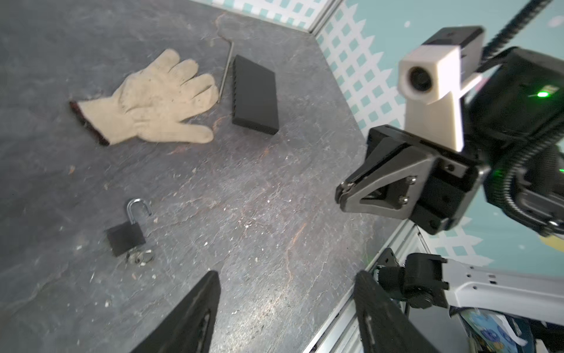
1. Swiping the black padlock toward the gripper: left or right, from the camera's view? Answer in JSON.
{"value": "right"}
2. Suppose a leash fixed at the camera lets a toy go as far as the black padlock at most. Could the toy get to the black block @ x=255, y=95? Answer in JSON.
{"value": "no"}
3. Looking from the camera, on which side of the black padlock would you fail to find the black block @ x=255, y=95, left or right? Answer in JSON.
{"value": "left"}
4. Suppose the gripper picks items starting from the bottom of the frame and working up. Which of the black padlock or the black block @ x=255, y=95 does it pick first? Answer in JSON.
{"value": "the black padlock"}
5. With scissors working down from the picture's top, which of the black padlock or the black block @ x=255, y=95 do they reach first? Answer in JSON.
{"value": "the black block"}
6. Suppose scene points in front of the lens get negative z values. Which object's z is the maximum of the two, the black block @ x=255, y=95 or the black padlock? Answer in JSON.
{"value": "the black padlock"}
